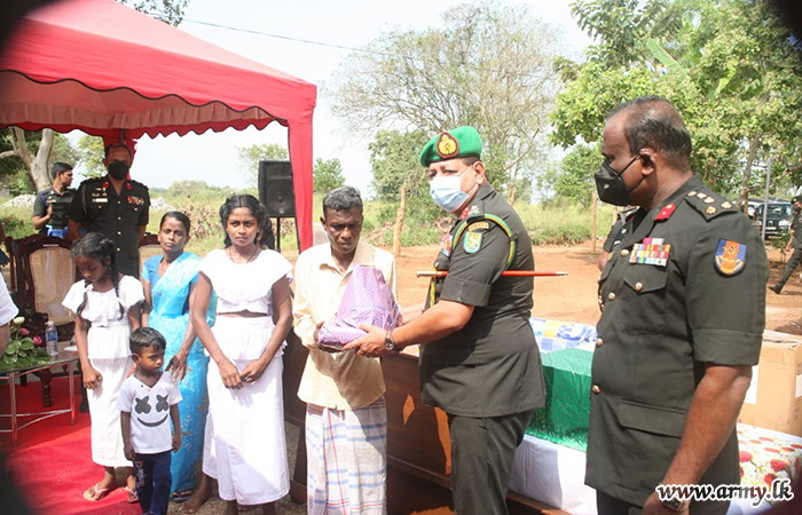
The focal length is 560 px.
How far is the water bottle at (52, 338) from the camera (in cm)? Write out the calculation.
Edge pixels: (51, 320), (52, 358)
Actual size ~ 31.4 cm
Apparent size = sqrt((52 - 51)**2 + (358 - 320)**2) = 38 px
Distance from the camera = focal length * actual size / apparent size = 560 * 31.4 / 38 = 462.7 cm
